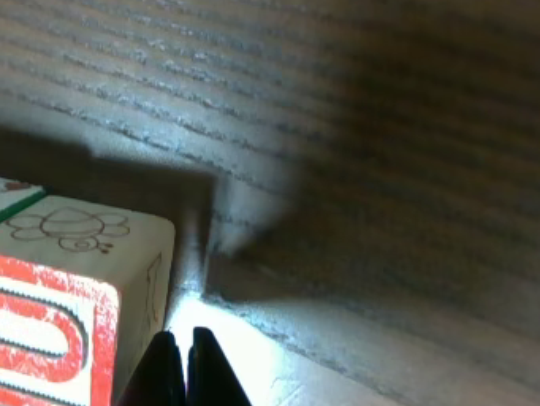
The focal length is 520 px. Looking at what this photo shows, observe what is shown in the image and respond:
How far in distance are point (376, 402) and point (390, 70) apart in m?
0.066

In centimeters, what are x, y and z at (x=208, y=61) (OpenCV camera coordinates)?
(-1.1, -2.6, 9.3)

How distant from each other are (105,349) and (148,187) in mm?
35

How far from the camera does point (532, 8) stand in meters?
0.087

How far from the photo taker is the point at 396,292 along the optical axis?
10.3 centimetres

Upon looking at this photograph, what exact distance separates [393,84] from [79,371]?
0.071 m

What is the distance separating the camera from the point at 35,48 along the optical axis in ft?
0.314

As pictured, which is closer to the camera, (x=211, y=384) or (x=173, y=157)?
(x=211, y=384)

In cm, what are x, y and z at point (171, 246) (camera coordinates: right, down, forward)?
(-2.0, 0.9, 10.3)

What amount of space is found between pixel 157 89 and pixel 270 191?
0.095 feet

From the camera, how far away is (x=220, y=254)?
0.344 ft

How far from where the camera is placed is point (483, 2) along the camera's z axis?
0.087m

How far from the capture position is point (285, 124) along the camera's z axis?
9.6 centimetres

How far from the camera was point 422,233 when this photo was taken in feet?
0.326

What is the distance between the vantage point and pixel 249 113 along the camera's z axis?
0.096m

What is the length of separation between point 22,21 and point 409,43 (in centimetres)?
7.2

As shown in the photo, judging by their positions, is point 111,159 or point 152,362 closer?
point 152,362

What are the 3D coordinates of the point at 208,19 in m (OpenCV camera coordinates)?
(-0.011, -0.033, 0.091)

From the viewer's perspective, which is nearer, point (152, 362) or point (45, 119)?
point (152, 362)

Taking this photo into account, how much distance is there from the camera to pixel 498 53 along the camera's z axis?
3.51 inches

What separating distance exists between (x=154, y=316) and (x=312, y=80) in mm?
54
